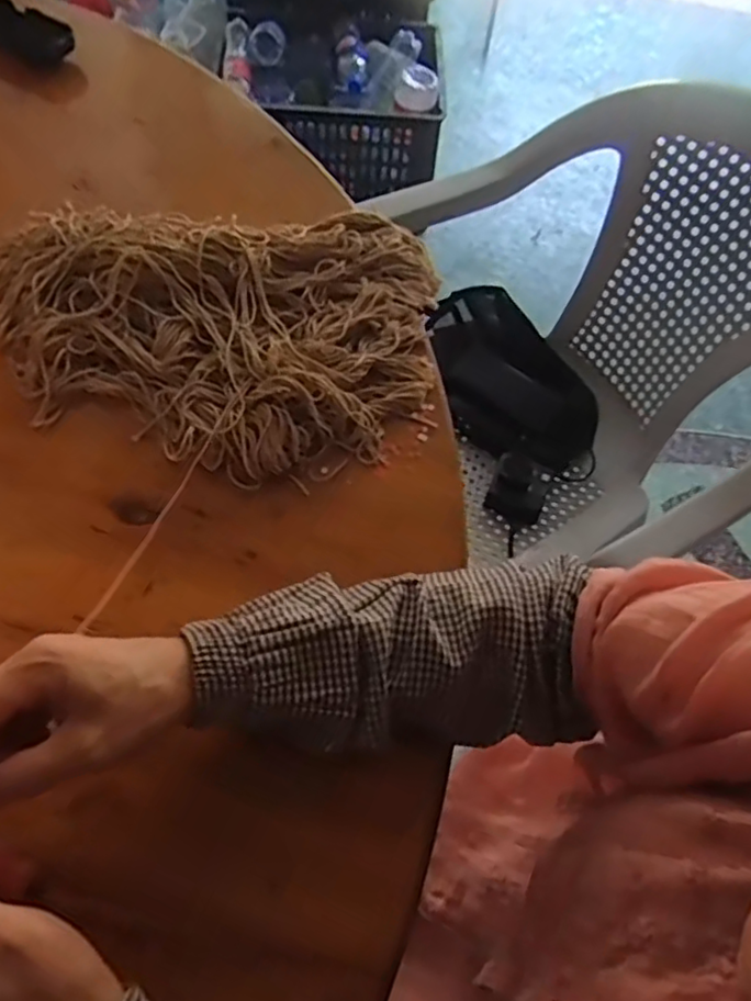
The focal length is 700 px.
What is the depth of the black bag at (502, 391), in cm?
100.1
